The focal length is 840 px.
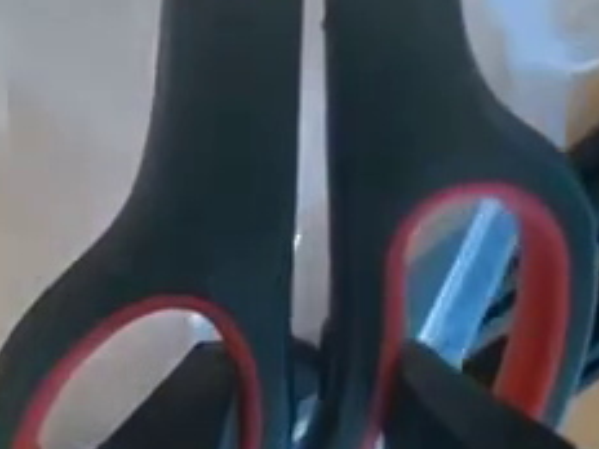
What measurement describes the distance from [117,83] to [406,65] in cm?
8.2

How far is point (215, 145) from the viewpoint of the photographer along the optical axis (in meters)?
0.09

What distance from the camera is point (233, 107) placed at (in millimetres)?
91

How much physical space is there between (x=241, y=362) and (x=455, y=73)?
40 millimetres

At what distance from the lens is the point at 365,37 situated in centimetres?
9.1

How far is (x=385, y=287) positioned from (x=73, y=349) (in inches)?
1.45

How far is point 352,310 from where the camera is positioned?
0.10 m

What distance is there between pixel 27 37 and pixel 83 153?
28 millimetres

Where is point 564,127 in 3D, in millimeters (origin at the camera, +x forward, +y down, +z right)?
(207, -23, 62)

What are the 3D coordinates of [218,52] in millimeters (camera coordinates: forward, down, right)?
(89, -18, -9)

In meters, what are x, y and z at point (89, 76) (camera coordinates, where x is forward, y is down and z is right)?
(0.156, -0.028, -0.040)

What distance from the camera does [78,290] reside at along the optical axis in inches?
3.65

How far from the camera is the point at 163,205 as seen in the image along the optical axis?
9.2 cm

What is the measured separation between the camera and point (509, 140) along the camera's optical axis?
0.323ft

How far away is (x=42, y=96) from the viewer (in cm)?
15.5

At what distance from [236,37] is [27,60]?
7.5 centimetres

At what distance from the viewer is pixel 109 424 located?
8.66 inches

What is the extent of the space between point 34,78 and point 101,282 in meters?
0.07
